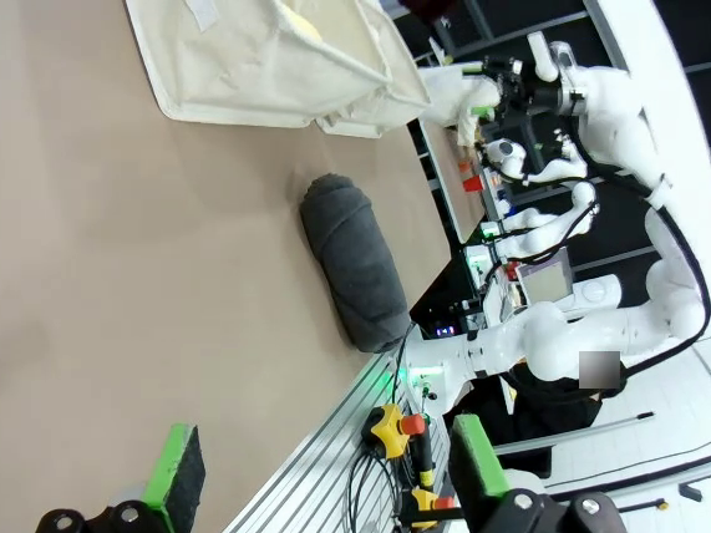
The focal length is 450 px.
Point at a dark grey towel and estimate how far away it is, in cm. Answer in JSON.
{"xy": [356, 255], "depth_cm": 48.9}
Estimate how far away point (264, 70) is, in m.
0.334
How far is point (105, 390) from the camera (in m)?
0.250
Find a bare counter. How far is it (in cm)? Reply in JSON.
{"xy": [70, 275], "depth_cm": 24.7}
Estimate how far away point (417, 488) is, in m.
0.883
